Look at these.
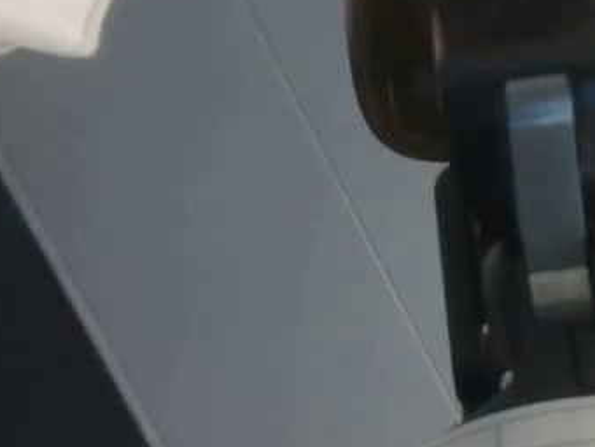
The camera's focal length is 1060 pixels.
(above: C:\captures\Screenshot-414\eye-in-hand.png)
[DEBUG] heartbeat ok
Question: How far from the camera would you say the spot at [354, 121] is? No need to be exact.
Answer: 1.3 m.

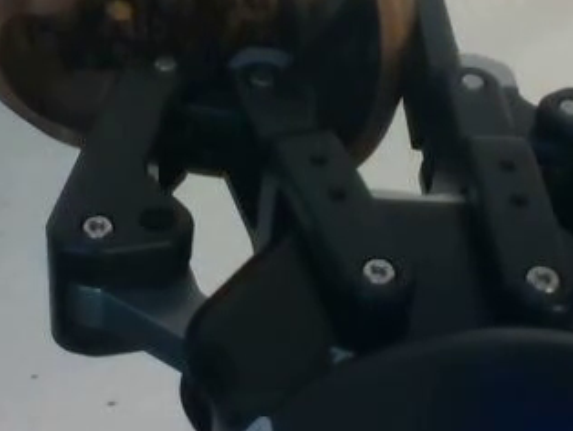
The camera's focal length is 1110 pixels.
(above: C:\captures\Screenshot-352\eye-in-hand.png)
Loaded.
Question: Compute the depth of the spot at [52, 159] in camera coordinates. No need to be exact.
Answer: 0.4 m.

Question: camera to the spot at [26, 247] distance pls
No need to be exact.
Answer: 0.5 m.

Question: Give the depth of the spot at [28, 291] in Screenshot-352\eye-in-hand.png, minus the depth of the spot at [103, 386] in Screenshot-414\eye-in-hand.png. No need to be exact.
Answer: -1.0 m.

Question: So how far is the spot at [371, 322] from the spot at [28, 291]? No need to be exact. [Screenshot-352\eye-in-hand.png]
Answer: 0.4 m.

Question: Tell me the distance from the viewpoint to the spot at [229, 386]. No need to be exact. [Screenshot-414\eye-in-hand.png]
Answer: 1.4 m.

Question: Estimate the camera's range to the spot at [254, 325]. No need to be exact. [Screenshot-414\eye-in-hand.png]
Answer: 1.4 m.

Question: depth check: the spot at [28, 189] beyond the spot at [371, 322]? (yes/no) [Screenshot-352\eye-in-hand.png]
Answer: Yes.

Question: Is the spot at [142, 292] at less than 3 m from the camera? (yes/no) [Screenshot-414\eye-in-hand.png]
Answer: Yes.

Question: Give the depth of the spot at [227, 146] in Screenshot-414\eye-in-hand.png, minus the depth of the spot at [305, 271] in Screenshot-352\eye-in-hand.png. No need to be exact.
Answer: 1.2 m.

